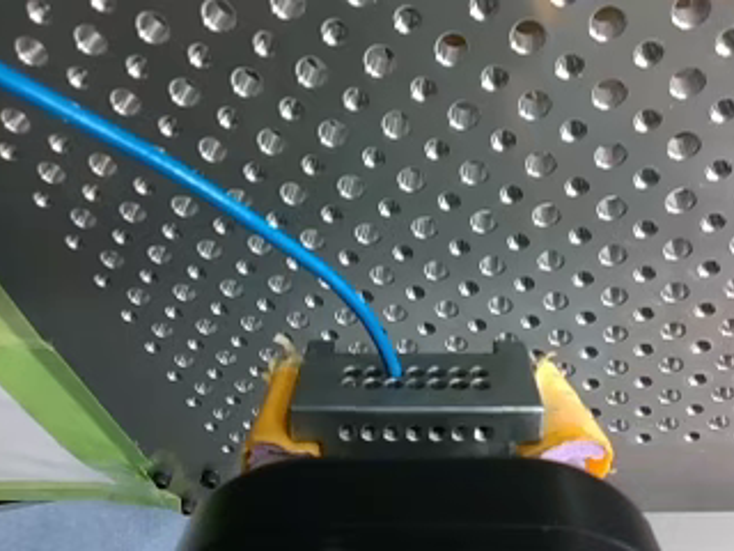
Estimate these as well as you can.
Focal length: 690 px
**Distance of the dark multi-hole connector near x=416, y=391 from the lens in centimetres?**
~11.7 cm

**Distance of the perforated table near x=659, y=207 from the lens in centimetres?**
~21.2 cm

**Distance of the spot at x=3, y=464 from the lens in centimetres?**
~41.3 cm

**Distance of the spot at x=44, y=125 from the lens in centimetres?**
~22.7 cm

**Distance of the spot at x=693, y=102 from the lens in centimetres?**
~18.7 cm

